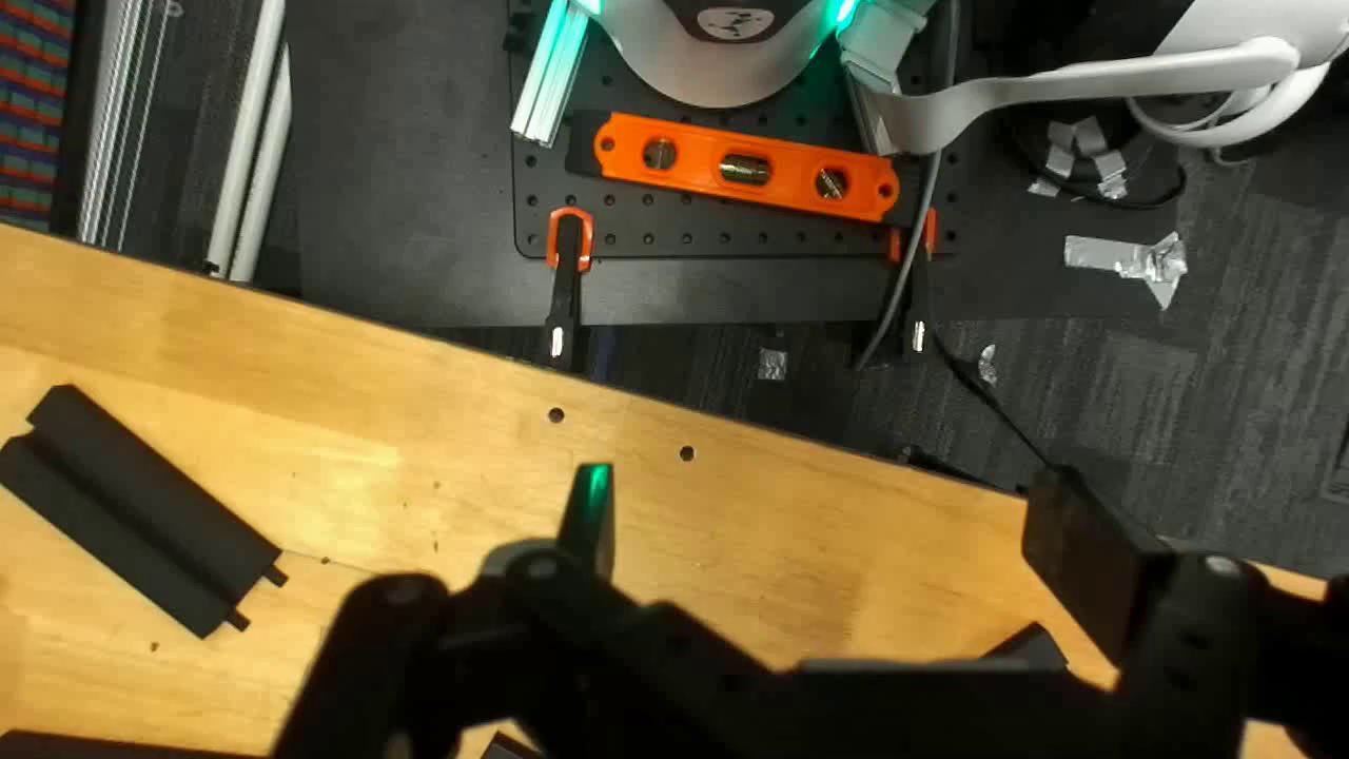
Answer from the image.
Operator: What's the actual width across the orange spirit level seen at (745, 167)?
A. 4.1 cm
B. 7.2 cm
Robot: A
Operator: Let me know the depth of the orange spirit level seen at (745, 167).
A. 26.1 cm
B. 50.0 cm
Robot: B
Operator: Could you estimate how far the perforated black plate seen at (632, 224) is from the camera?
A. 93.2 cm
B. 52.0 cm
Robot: B
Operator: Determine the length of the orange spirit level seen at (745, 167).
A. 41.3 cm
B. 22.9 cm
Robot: B
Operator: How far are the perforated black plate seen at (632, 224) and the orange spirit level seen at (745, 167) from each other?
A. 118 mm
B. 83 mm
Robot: B
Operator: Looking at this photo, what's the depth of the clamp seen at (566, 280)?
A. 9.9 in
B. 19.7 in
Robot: B
